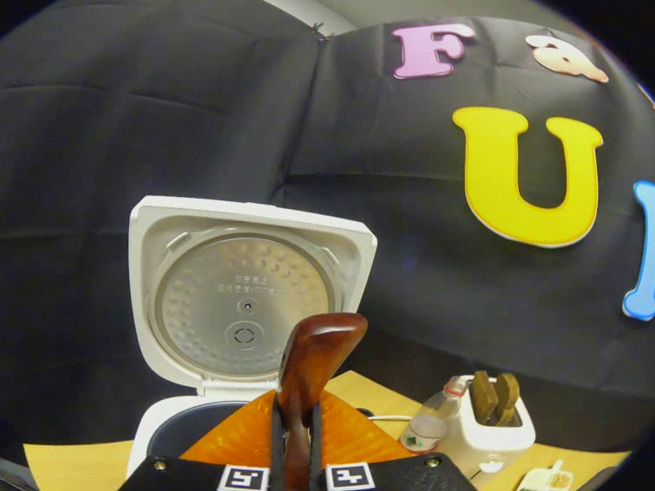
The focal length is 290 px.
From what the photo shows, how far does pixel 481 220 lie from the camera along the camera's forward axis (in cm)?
54.0

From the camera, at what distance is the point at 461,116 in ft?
1.87

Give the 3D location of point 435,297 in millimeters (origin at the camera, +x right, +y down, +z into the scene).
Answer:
(248, 129, 596)

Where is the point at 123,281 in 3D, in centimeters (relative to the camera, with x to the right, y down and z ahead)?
(-57.1, 10.3, 63.2)

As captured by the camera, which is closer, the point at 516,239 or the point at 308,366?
the point at 308,366

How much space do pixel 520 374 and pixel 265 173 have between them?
102.6cm

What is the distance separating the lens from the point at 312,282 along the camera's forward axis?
26.5cm

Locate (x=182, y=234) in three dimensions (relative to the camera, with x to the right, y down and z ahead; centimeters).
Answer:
(-11.2, -1.2, 19.8)

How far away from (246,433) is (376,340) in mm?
636

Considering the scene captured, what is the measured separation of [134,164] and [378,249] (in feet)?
2.33

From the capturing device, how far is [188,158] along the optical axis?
740 millimetres

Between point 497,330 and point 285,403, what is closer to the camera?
point 285,403

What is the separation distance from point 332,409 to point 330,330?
0.05 metres

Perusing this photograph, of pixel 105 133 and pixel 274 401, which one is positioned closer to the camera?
pixel 274 401

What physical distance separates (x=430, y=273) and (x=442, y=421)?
1.273 feet

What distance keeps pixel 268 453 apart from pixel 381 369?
0.66 m

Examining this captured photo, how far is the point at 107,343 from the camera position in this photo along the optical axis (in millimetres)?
591

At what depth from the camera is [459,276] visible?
0.57 meters

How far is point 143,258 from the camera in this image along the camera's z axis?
7.16 inches

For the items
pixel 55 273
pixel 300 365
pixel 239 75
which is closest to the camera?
pixel 300 365

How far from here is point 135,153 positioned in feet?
1.99

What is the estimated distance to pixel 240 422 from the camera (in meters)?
0.09

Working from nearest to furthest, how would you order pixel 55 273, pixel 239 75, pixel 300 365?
pixel 300 365, pixel 55 273, pixel 239 75
